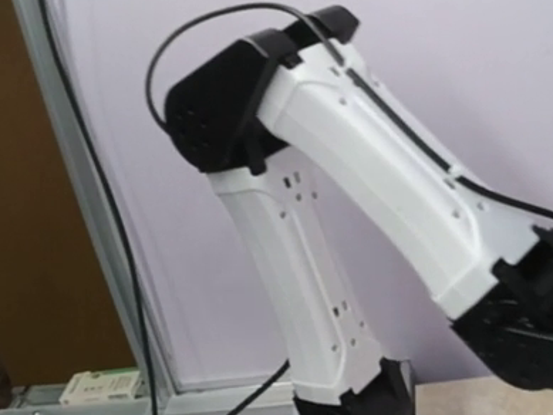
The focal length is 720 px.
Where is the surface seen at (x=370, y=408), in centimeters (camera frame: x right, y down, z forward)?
(7.1, 15.3, 53.8)

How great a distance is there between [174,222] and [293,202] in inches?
12.05

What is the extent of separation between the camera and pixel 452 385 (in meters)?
0.751

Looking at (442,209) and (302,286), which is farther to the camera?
(302,286)

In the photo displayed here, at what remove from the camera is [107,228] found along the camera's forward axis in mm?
776

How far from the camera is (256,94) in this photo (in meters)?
0.429

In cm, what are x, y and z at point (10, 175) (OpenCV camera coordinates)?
(-51.6, -6.3, 136.7)

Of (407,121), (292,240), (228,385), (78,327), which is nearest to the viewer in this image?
(407,121)

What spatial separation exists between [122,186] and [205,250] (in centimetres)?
11.3

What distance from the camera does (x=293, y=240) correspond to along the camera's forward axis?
0.502 m

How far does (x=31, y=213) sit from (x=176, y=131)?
0.996 metres

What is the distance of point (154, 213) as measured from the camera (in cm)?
78.1

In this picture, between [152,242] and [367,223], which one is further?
[152,242]

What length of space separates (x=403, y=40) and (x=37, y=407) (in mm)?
635

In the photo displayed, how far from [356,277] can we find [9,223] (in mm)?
907

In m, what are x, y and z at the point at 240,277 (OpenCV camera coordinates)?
(-0.039, 0.077, 0.796)

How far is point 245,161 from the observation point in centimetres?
47.5

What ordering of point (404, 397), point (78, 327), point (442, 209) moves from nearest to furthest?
point (442, 209) → point (404, 397) → point (78, 327)

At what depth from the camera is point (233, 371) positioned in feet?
2.787

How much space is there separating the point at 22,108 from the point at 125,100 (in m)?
0.636

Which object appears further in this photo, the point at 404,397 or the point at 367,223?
the point at 367,223

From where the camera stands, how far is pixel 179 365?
86.0cm

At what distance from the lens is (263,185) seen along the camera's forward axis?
48.3 centimetres
